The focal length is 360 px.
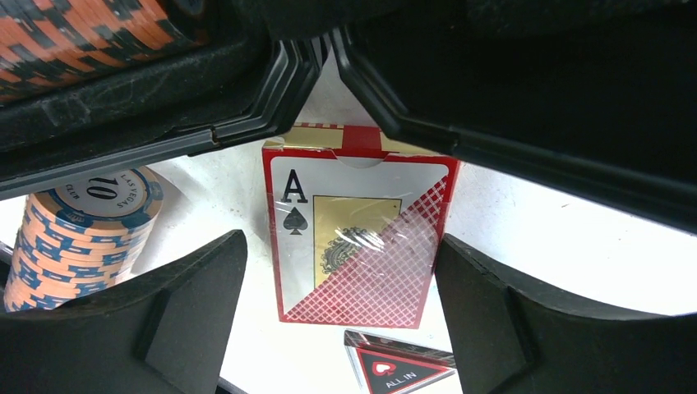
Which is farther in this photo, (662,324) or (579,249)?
(579,249)

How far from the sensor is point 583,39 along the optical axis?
0.045 metres

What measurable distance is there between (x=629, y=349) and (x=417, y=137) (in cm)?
4.3

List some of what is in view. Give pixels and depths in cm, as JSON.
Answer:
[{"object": "worktop", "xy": [535, 247], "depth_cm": 16.2}, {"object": "card box", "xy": [355, 234], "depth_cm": 13.5}]

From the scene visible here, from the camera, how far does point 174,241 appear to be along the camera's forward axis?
0.544 ft

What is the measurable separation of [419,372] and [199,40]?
201 millimetres

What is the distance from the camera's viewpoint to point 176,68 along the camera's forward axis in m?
0.088

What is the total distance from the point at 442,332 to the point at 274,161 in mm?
140

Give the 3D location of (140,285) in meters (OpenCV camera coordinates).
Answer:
(-0.051, 0.022, 0.089)

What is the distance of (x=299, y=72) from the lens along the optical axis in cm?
7.4

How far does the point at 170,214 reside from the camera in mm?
157

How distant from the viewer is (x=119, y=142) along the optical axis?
8.7 cm

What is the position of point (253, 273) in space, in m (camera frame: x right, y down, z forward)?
(-0.046, 0.038, 0.176)

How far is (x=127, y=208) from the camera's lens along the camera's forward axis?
12.6 cm

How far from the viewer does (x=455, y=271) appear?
0.121 meters

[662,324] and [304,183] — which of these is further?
[304,183]

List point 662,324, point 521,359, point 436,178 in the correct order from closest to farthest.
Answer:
point 662,324 → point 521,359 → point 436,178

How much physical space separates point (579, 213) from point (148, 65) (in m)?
0.167
